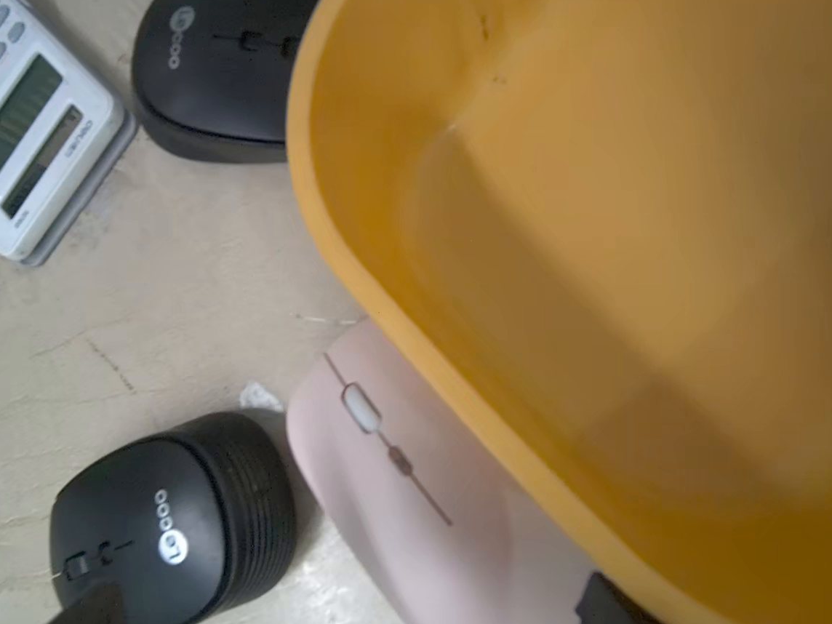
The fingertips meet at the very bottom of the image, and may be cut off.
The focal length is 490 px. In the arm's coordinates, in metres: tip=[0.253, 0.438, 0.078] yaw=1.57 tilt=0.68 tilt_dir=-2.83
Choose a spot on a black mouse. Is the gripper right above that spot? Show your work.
Black mouse: at (221, 30)
Spot straight below the gripper: (389, 570)
Offset right in the image ≈ -0.054 m
Offset up in the image ≈ 0.158 m
Image right, in the arm's axes = (cos(yaw), sin(yaw)) = (cos(1.57), sin(1.57)) = (0.001, 1.000)
Image up, in the arm's axes = (-sin(yaw), cos(yaw)) = (-1.000, 0.001)
Move = offset right * image right + offset up * image up = -0.054 * (0.001, 1.000) + 0.158 * (-1.000, 0.001) = (-0.158, -0.054) m
Target = tip + move = (0.253, 0.438) + (-0.158, -0.054) = (0.095, 0.384) m
Length of the move = sqrt((-0.158)^2 + (-0.054)^2) = 0.167 m
Lined up (within 0.02 m)? 0.167 >= 0.02, so no
